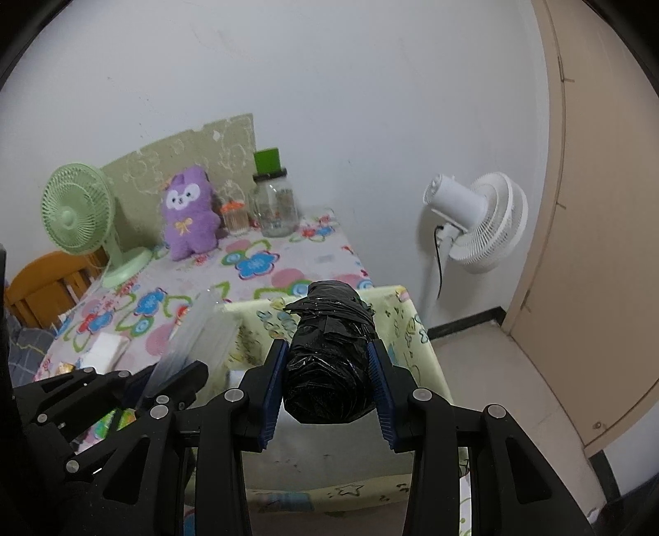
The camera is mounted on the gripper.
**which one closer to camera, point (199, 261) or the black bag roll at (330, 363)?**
the black bag roll at (330, 363)

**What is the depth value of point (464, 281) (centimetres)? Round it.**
97 cm

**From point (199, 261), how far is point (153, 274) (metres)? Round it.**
0.12 m

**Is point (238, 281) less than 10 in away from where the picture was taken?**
no

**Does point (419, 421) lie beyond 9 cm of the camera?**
no

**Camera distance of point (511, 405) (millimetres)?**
800 mm

